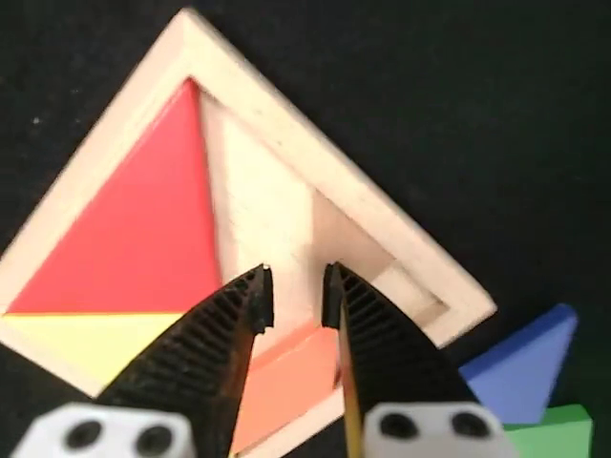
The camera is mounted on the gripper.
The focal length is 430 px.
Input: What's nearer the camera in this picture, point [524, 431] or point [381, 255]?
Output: Point [381, 255]
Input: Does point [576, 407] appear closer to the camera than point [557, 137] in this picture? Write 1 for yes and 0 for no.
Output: 0
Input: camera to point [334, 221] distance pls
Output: ~5.1 inches
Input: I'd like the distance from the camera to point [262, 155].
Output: ~4.7 inches
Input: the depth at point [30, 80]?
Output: ~4.5 inches
